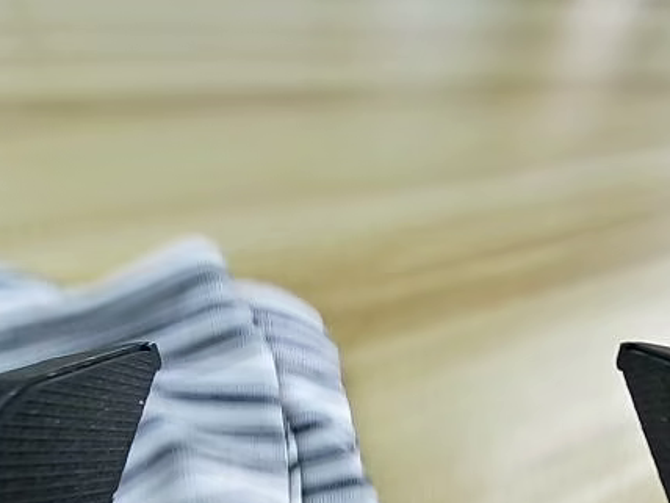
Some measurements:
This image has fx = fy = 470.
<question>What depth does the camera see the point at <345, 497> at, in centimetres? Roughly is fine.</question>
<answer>12 cm.</answer>
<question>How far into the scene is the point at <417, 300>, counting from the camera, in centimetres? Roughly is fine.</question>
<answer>19 cm.</answer>
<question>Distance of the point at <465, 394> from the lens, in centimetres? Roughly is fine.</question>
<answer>15 cm.</answer>
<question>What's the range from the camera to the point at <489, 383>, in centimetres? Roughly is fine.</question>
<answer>16 cm.</answer>
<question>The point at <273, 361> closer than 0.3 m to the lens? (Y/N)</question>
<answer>Y.</answer>
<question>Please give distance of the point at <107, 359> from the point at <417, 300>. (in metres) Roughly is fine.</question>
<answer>0.12 m.</answer>
